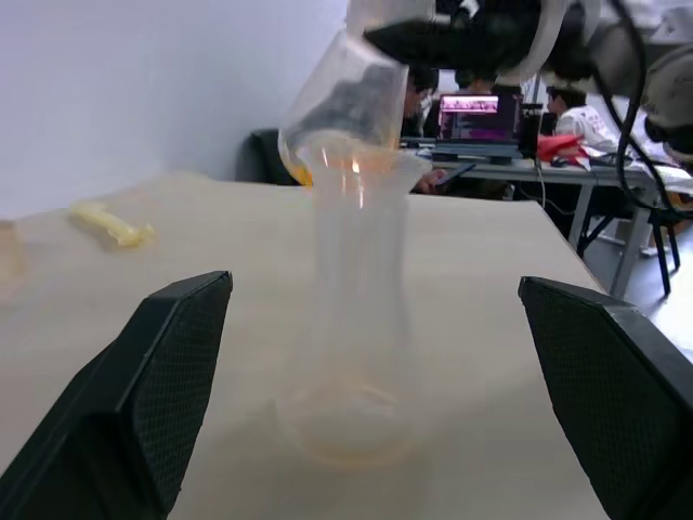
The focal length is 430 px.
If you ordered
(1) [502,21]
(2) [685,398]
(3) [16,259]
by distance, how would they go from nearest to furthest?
(2) [685,398], (1) [502,21], (3) [16,259]

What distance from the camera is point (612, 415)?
6.7 cm

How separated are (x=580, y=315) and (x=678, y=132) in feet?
0.924

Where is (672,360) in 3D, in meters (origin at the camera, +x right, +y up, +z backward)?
(0.048, -0.014, -0.062)

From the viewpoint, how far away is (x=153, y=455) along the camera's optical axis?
62 mm

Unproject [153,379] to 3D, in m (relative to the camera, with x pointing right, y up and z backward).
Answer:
(-0.028, -0.017, -0.061)

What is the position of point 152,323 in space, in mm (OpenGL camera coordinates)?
(-31, -10, -68)

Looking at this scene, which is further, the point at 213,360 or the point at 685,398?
the point at 213,360

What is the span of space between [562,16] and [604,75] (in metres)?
0.054

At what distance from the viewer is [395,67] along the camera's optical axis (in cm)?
26.0

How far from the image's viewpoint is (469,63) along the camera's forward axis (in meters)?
0.262

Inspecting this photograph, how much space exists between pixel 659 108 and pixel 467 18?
14.0 cm

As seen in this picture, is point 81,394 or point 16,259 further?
point 16,259

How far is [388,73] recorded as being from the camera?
262mm

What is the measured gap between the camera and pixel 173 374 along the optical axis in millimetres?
67

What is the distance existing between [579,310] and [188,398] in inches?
2.81

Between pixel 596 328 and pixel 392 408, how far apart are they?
17.6cm

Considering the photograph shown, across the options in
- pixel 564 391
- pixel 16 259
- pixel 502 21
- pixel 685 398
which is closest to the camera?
pixel 685 398

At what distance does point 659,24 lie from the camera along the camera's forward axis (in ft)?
0.841

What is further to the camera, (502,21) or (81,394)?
(502,21)

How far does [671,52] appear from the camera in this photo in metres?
0.255

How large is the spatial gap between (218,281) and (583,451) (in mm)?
78

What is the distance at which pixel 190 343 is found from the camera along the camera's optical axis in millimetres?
74
